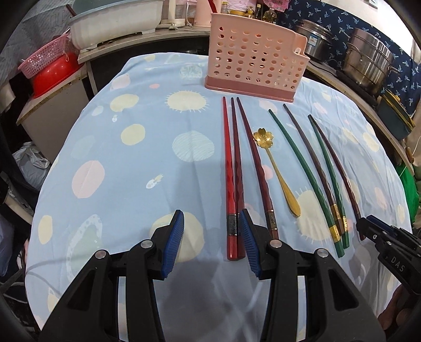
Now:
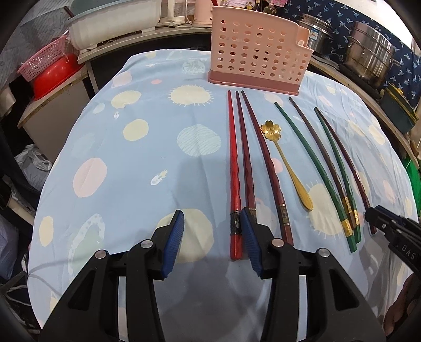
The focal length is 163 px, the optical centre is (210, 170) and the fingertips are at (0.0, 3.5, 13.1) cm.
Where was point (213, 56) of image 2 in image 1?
[210, 62]
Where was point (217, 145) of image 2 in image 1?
[210, 151]
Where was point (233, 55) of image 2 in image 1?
[229, 62]
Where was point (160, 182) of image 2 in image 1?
[155, 186]
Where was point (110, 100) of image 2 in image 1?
[109, 103]
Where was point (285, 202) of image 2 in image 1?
[273, 207]
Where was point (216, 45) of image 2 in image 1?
[214, 51]
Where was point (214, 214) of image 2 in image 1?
[205, 217]
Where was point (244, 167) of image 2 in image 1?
[235, 174]
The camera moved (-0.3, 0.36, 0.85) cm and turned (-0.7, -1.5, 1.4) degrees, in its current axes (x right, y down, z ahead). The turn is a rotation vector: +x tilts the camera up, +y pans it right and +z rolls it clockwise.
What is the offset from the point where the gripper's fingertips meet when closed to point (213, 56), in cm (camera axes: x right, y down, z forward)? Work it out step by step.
Match in image 1: (210, 62)
Lens distortion: too large to triangulate
Depth by eye ≈ 22.5 cm
Right of the camera ≈ 0.4 cm
Down from the camera ≈ -19.3 cm
From the fingertips = (right, down, depth) - fingertips = (0.4, -19.3, 22.5) - (0.0, 3.5, 13.1) = (0.4, -22.8, 9.4) cm
Would the fingertips close on that exact spot? no
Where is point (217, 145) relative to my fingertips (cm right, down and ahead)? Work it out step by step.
Match in image 1: (210, 151)
Lens distortion: small
With the camera's turn undone = (210, 151) rotated by (0.7, 1.5, -1.4) degrees = (214, 149)
Shift in y = 149 - 145 = 4 px, too small to triangulate
Depth by eye ≈ 17.4 cm
Right of the camera = (x - centre x) × depth / focal length = (217 - 210) × 17.4 / 163 = 0.7 cm
Down from the camera = (y - centre y) × depth / focal length = (145 - 170) × 17.4 / 163 = -2.7 cm
From the fingertips = (right, down, depth) - fingertips = (0.7, -2.7, 17.4) - (0.0, 3.5, 13.1) = (0.7, -6.2, 4.3) cm
Would the fingertips close on that exact spot? no
